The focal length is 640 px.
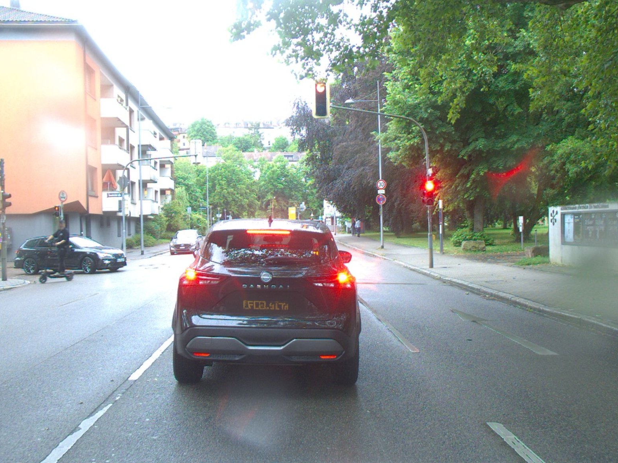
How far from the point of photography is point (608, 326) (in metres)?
10.1

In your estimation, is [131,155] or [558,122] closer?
[558,122]

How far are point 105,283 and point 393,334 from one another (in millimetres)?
11800

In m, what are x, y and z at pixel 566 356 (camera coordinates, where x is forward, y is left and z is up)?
(7.99, -3.18, -1.47)

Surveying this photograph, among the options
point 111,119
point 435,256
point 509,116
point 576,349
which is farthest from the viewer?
point 111,119

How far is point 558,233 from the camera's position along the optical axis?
69.4 ft

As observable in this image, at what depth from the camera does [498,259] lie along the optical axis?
87.2 feet

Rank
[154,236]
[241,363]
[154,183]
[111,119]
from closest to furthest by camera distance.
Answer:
[241,363] < [111,119] < [154,236] < [154,183]

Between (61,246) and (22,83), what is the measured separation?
16.8 meters

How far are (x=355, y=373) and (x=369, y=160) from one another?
39615mm

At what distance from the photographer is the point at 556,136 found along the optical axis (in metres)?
32.8

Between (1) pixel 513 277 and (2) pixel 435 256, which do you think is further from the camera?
(2) pixel 435 256

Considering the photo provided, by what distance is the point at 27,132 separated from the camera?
33.4 m

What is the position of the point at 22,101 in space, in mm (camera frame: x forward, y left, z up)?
(33414, 15093, 6516)

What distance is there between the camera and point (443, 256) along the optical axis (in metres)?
29.6

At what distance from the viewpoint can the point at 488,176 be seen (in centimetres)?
3494

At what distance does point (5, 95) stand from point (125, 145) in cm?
1417

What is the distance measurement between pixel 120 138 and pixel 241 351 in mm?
42581

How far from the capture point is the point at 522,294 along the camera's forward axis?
1417 centimetres

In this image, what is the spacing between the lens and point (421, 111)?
33.3 m

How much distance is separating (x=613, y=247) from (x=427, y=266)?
306 inches

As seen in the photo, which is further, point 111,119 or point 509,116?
point 111,119

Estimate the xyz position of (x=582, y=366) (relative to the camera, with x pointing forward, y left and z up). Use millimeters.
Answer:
(7422, -3136, -1475)
